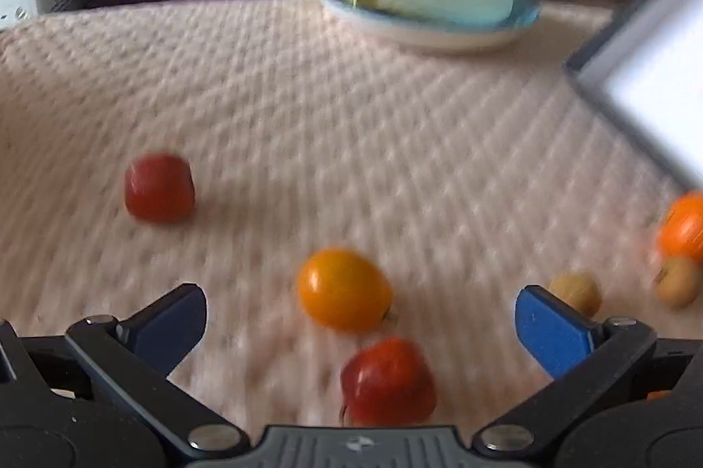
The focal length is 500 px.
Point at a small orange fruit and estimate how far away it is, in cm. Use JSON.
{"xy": [342, 290], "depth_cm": 17.3}
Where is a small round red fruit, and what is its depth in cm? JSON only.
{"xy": [158, 182], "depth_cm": 20.9}
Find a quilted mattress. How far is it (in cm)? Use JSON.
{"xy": [471, 173], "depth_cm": 26.9}
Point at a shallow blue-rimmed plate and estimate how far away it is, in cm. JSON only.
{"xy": [416, 36], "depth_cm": 37.4}
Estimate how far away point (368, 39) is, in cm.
40.8
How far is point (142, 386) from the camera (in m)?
0.072
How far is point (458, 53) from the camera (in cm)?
39.6
